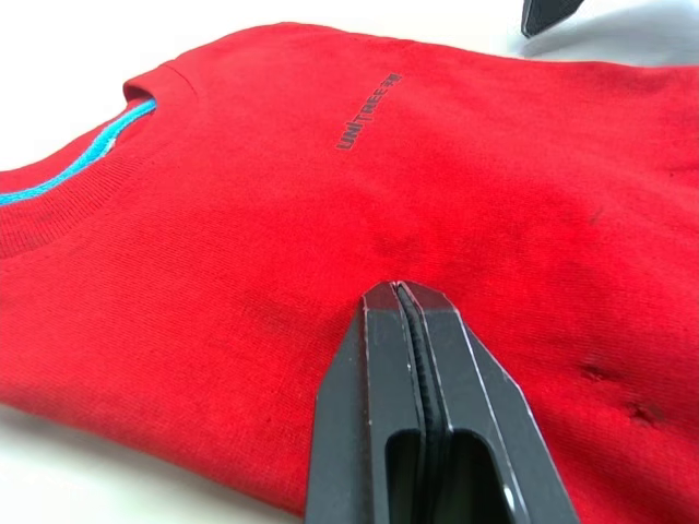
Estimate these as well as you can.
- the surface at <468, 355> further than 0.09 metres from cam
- No.
